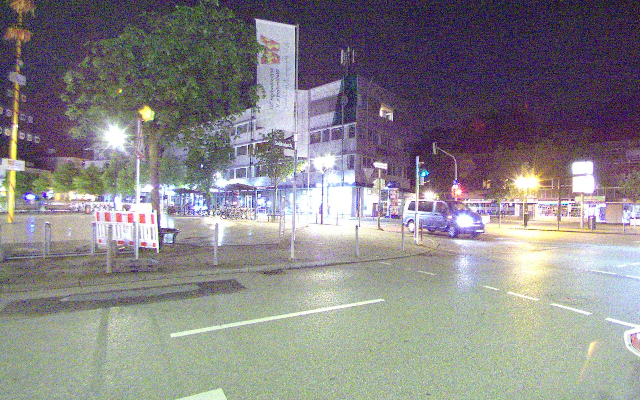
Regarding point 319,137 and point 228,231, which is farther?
point 319,137

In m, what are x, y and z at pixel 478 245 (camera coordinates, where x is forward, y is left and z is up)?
(12.55, -5.97, -1.60)

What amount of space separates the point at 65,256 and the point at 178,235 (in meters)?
4.94

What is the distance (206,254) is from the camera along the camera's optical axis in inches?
335

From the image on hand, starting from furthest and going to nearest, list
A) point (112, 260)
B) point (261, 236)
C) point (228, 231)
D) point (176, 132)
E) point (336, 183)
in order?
point (336, 183), point (228, 231), point (261, 236), point (176, 132), point (112, 260)

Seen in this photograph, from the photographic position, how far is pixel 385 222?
25.7 m

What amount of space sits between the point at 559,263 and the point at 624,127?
175 feet

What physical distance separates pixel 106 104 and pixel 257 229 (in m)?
8.29

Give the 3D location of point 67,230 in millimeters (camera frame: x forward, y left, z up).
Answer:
(13568, 10533, -1101)

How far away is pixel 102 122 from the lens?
28.3 feet

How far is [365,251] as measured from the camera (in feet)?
33.7

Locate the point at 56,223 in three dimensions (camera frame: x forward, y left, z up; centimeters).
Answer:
(1679, 1361, -104)

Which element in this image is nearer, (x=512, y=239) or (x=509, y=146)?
(x=512, y=239)

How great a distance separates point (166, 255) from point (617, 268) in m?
11.1

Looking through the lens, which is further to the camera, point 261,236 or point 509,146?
point 509,146

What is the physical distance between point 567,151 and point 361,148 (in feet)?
87.0

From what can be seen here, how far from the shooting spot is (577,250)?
37.1 ft

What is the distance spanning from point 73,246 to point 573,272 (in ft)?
40.4

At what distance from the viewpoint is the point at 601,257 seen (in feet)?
32.1

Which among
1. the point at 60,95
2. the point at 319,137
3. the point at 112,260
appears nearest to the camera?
the point at 112,260

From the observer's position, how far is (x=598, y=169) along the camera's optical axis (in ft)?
141

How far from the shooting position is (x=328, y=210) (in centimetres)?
4241

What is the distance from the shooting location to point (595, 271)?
25.0 feet
